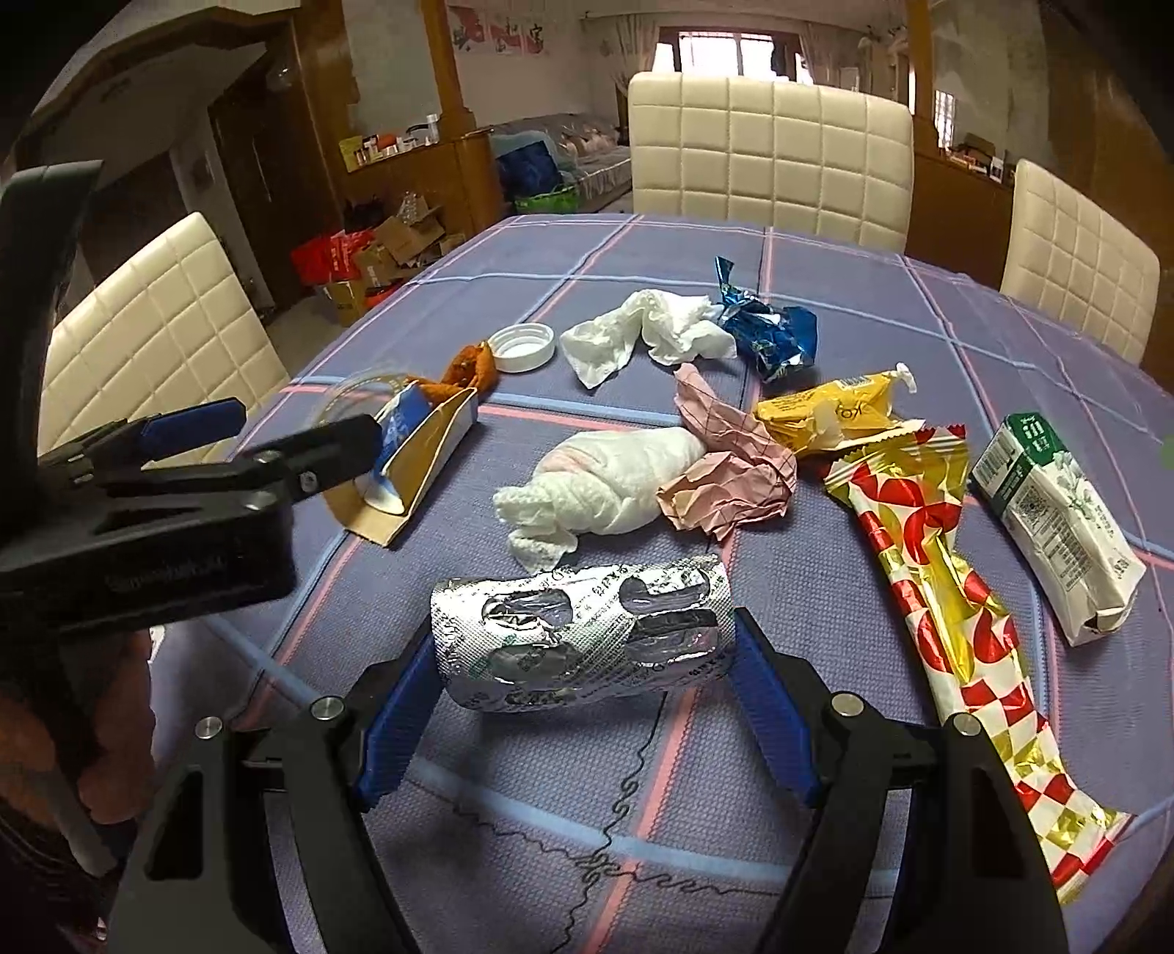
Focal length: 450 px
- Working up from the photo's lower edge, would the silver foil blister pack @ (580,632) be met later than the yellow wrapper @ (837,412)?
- No.
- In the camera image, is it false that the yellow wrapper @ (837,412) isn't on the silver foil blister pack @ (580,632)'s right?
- Yes.
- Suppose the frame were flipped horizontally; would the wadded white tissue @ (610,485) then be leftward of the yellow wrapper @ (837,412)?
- No.
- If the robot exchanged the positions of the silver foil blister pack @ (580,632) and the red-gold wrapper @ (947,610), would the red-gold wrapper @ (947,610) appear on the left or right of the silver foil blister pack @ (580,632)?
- Left.
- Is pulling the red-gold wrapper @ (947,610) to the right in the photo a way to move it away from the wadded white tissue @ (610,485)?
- Yes.
